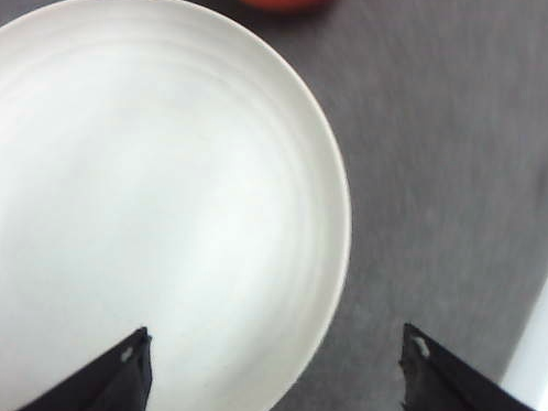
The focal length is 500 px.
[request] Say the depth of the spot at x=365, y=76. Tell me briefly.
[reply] 24.0 cm or so.
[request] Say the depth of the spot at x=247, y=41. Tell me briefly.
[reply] 22.3 cm or so.
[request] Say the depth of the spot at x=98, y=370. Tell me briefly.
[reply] 10.1 cm or so.
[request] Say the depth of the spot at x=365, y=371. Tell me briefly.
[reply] 22.1 cm or so.
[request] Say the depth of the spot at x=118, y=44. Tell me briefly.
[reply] 24.8 cm or so.
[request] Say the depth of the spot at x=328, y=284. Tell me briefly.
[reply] 20.6 cm or so.
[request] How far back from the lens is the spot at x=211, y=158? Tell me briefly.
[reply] 23.7 cm, roughly.
